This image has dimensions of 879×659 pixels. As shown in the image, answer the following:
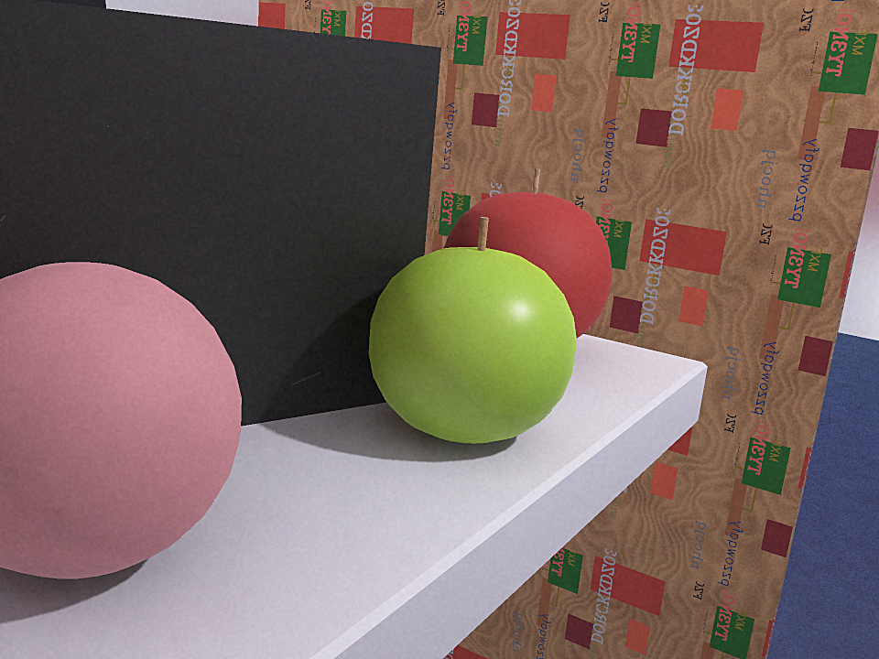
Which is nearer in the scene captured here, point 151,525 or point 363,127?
point 151,525

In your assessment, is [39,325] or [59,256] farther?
[59,256]

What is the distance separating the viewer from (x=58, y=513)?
0.160 m

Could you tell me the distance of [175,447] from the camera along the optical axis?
0.552ft

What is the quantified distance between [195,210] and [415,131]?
0.253ft

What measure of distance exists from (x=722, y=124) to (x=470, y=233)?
1.399ft

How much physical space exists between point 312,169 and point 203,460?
4.64 inches

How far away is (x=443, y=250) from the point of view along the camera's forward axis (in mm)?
273

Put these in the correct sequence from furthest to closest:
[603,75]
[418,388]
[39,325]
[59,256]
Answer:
1. [603,75]
2. [418,388]
3. [59,256]
4. [39,325]

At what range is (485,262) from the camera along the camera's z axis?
260mm

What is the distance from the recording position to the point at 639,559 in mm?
814

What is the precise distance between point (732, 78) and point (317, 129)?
0.523m

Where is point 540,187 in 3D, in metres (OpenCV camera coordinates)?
(0.092, -0.130, 0.797)

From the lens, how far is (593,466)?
0.285 m

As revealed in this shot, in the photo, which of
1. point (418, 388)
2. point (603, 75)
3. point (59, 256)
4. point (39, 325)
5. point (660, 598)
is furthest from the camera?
point (660, 598)

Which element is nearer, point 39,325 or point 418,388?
point 39,325

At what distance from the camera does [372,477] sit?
24.9 cm

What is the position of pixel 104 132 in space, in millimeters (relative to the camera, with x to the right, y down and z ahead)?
(-87, -52, 229)

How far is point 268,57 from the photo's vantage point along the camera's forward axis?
24.9 cm

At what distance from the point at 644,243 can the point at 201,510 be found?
62.4cm

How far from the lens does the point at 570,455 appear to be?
0.906 feet

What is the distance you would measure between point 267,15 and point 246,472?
790 millimetres

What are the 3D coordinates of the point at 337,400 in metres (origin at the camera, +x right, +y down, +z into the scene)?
(-0.034, 0.024, 0.295)
